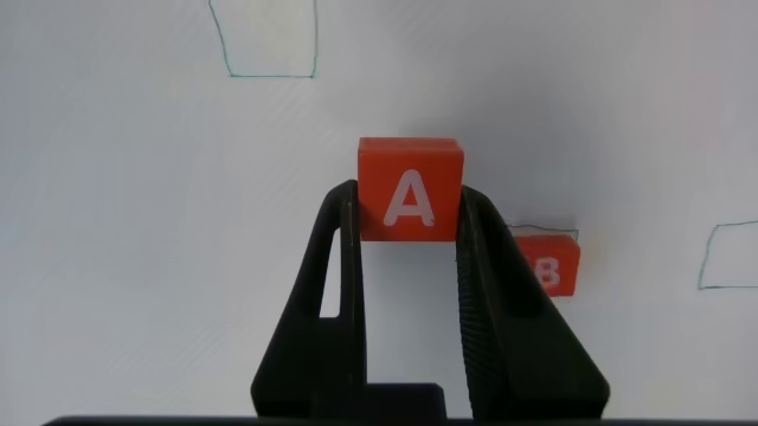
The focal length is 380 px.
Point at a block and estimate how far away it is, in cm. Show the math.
Location: (409, 166)
Endpoints: (410, 137), (410, 240)
Size in pixels = 240 - 137 = 103 px
Actual size: about 3.1 cm
Depth = focal length * actual size / size in pixels = 380 * 3.1 / 103 = 11.4 cm
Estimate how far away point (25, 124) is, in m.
0.19
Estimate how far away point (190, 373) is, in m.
0.25
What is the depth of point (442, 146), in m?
0.11
